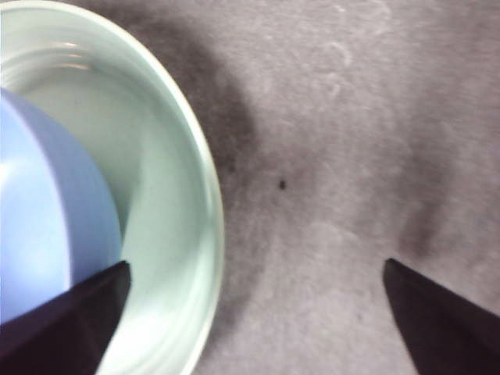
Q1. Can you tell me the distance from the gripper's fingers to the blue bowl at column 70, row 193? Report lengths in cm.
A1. Approximately 6.5 cm.

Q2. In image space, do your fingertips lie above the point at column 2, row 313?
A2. Yes.

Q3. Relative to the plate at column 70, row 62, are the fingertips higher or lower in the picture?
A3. The fingertips are lower in the picture.

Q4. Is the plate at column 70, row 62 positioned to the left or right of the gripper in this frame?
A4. left

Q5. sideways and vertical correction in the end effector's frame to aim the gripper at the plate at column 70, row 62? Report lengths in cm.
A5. You'd move 9.3 cm to the left and 6.6 cm up.

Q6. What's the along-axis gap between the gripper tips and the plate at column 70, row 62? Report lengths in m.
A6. Close to 0.084 m.

